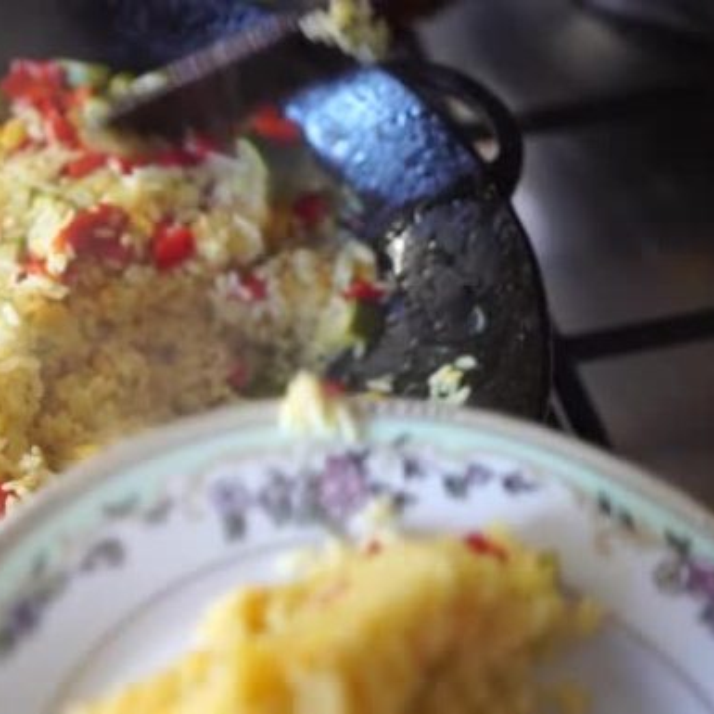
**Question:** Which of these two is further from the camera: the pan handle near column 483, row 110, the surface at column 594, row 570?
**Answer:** pan handle near column 483, row 110

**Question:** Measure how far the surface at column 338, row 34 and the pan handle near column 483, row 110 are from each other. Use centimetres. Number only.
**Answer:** 5.5

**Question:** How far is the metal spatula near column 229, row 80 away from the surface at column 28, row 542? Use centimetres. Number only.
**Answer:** 28.2

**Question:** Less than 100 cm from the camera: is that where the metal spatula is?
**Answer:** yes

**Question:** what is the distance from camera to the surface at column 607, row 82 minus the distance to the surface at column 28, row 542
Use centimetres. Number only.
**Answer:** 33.1

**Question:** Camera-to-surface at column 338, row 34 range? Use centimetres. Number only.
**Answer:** 82.1

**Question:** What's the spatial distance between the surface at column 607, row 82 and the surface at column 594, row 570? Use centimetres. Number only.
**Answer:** 37.6

